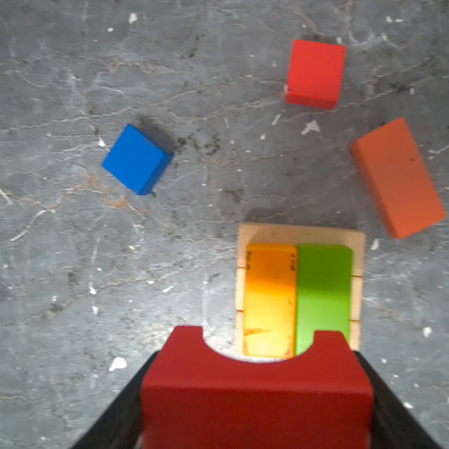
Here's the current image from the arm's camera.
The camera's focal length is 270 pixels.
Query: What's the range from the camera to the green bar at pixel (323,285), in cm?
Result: 14.4 cm.
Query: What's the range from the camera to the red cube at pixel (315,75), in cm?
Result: 15.3 cm.
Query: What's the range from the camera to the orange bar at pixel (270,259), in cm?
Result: 14.6 cm.
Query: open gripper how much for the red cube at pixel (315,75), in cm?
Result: Around 3.0 cm, I'd say.
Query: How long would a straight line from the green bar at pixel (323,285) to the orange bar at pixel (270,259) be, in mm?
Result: Estimated: 31 mm.
